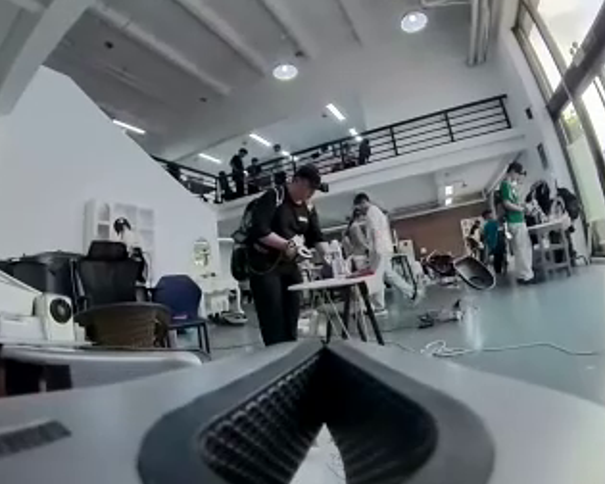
1. Point <567, 73> vs point <502, 20>: is the first one nearer the camera?
yep
2. Tell me the distance from the viewpoint to point <177, 216>. Measure in feet.
About 15.6 ft from the camera.
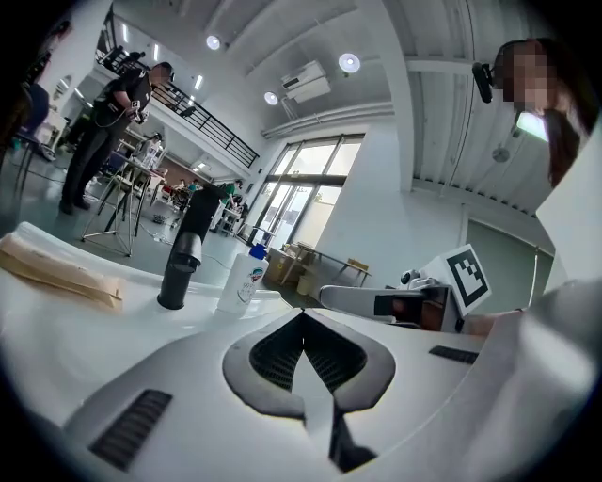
3. Point <419, 241> vs point <386, 206>: is the first one nearer the camera?
yep
4. Tell me the distance from the viewpoint to point <298, 249>. Measure in feet.
About 7.8 ft from the camera.
